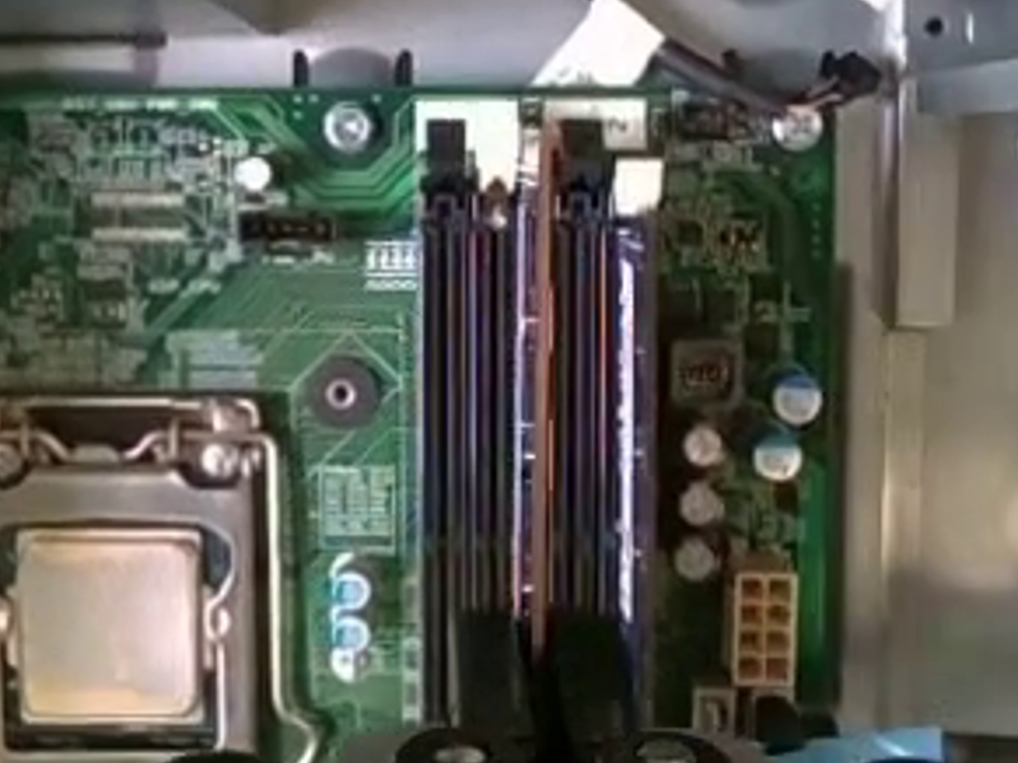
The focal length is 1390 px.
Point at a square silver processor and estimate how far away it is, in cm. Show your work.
Pixel: (110, 600)
Opposite edges: (106, 526), (106, 726)
Size in the image = 726 − 526 = 200 px
Real size ≈ 3.4 cm
Distance = focal length × real size / size in the image = 1390 × 3.4 / 200 = 23.6 cm
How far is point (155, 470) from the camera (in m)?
0.224
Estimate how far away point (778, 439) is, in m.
0.219
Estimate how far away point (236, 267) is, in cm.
22.5
